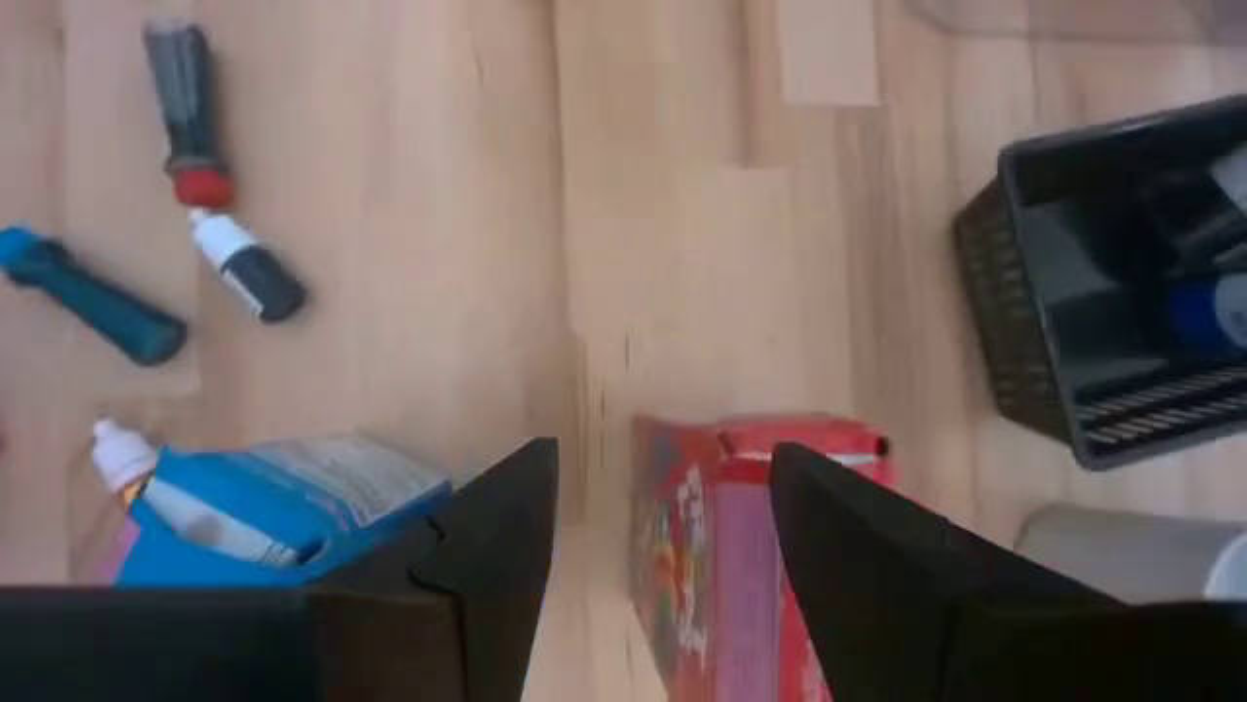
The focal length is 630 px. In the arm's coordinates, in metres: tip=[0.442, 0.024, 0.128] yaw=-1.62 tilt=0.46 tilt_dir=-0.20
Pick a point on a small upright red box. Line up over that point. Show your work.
Small upright red box: at (751, 537)
Where the gripper would land: (620, 435)
Error right in the image: about 0.016 m
Error up in the image: about -0.015 m
Image right, in the arm's axes = (cos(yaw), sin(yaw)) = (cos(-1.62), sin(-1.62)) = (-0.049, -0.999)
Image up, in the arm's axes = (-sin(yaw), cos(yaw)) = (0.999, -0.049)
Move = error right * image right + error up * image up = 0.016 * (-0.049, -0.999) + (-0.015) * (0.999, -0.049) = (-0.016, -0.015) m
Goal = tip + move = (0.442, 0.024) + (-0.016, -0.015) = (0.426, 0.009) m
Distance to move = sqrt((-0.016)^2 + (-0.015)^2) = 0.022 m
Lined up before moving (within 0.02 m)? 0.022 >= 0.02, so no
